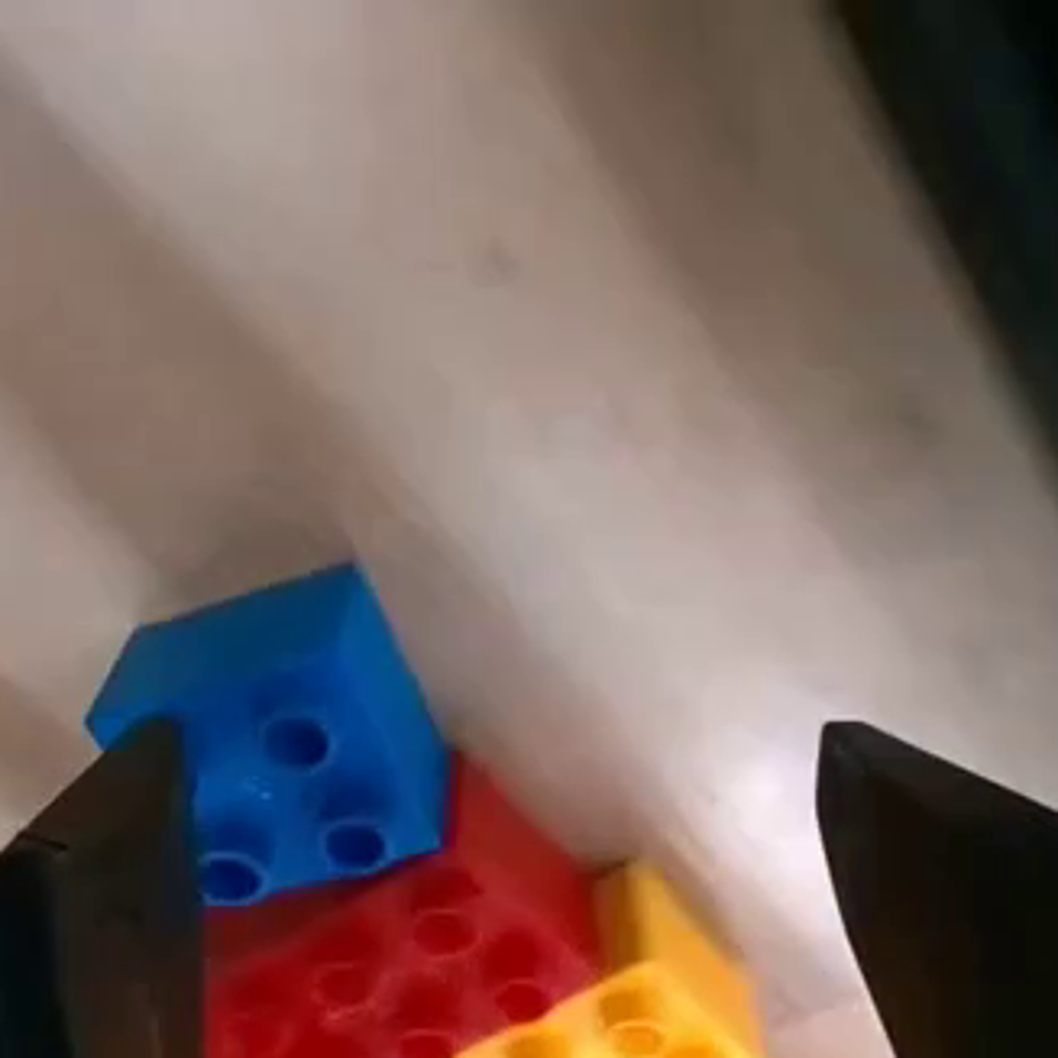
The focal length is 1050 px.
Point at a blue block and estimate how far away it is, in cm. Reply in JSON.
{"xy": [270, 771], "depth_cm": 11.5}
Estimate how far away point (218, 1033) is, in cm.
14.2
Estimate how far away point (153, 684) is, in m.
0.12
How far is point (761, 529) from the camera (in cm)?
13.0
